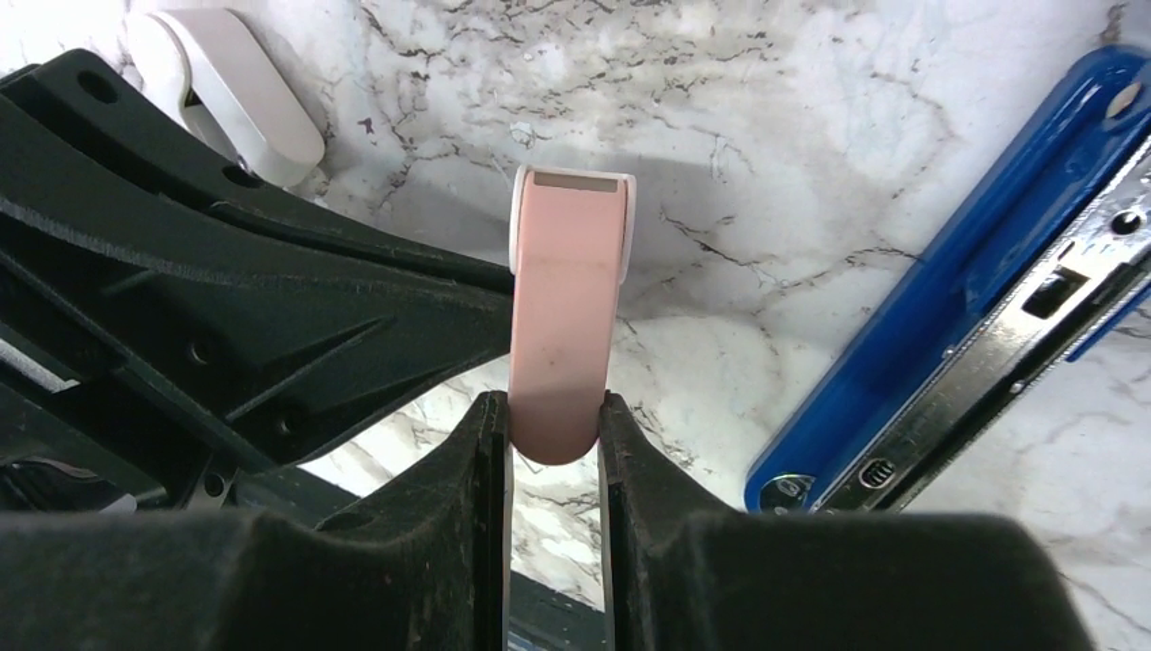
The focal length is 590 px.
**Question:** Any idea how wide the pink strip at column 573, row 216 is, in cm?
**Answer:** 2.2 cm, roughly.

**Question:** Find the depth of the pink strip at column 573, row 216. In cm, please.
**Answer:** 12.5 cm, roughly.

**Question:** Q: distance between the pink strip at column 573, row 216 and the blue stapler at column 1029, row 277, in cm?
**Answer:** ~8.7 cm

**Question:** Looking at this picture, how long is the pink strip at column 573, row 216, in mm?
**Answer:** Estimated 65 mm.

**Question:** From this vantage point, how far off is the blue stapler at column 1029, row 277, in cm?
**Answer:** Roughly 10.7 cm.

